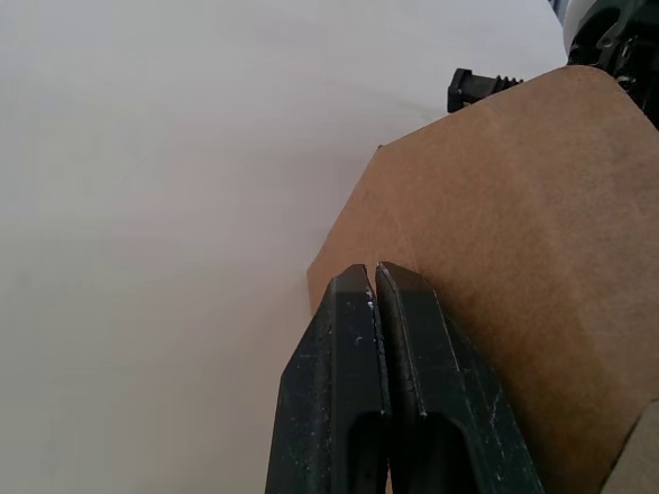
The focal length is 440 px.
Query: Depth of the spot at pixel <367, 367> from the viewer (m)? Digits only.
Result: 0.064
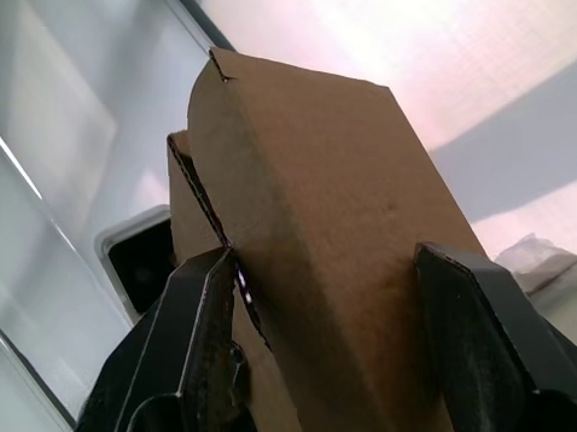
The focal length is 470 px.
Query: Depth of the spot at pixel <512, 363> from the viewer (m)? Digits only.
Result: 0.061
